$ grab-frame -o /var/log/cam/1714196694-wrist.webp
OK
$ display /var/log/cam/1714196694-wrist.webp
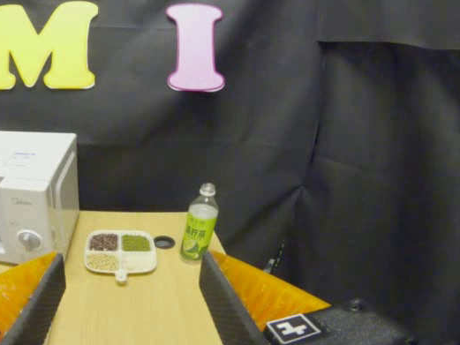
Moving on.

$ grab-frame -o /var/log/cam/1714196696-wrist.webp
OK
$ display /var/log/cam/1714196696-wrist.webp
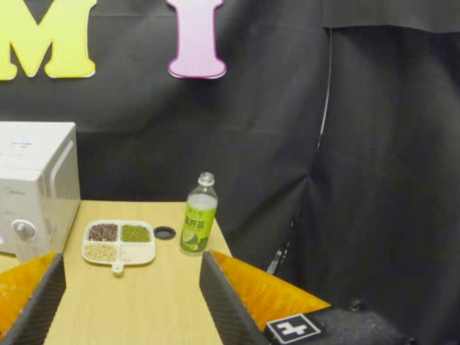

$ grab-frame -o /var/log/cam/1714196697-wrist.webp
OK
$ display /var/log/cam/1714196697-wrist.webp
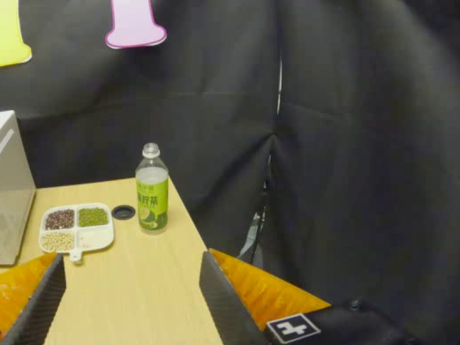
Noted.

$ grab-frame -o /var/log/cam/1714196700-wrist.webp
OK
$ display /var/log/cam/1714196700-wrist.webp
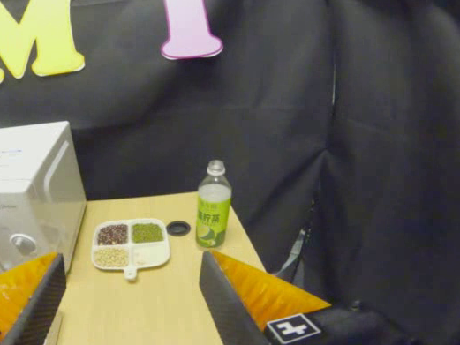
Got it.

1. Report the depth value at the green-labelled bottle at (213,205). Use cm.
Somewhere near 49.7 centimeters.
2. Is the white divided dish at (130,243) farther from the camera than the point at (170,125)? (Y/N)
N.
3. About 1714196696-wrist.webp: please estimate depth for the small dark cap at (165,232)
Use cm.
The small dark cap at (165,232) sits about 64.1 centimeters away.
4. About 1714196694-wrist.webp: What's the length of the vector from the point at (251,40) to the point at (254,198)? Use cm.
Approximately 59.1 centimeters.
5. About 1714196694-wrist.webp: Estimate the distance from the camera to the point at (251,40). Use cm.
80.4 centimeters from the camera.
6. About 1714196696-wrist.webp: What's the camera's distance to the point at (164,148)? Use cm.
Somewhere near 84.7 centimeters.
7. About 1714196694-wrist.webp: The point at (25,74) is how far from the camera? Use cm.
Roughly 62.6 centimeters from the viewpoint.
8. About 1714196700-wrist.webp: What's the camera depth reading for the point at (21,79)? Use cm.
The depth is 58.7 centimeters.
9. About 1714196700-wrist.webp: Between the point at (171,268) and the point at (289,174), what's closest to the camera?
The point at (171,268).
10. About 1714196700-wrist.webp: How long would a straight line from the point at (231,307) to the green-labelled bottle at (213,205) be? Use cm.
39.5 centimeters or so.
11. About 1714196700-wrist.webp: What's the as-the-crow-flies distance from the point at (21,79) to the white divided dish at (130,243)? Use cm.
Around 60.0 centimeters, point to point.
